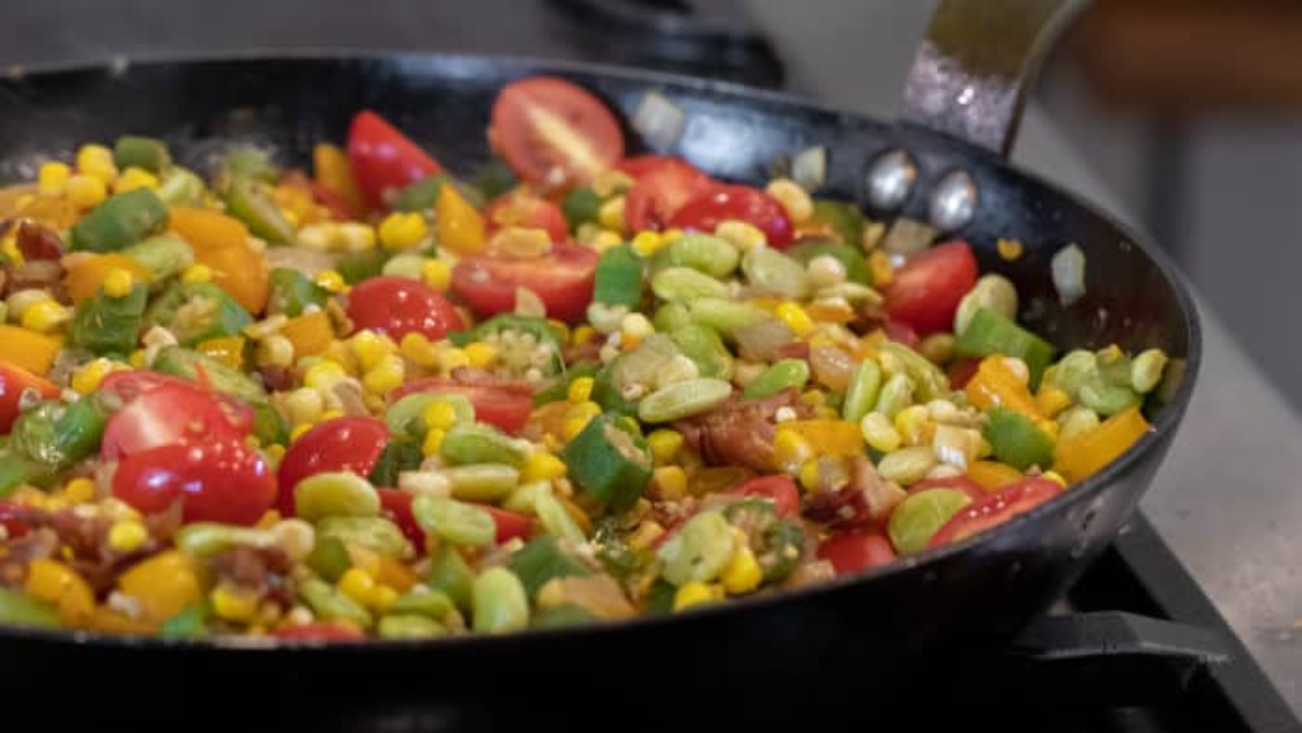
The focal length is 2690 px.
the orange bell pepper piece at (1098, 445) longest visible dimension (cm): 1.9
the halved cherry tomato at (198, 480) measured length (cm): 2.7
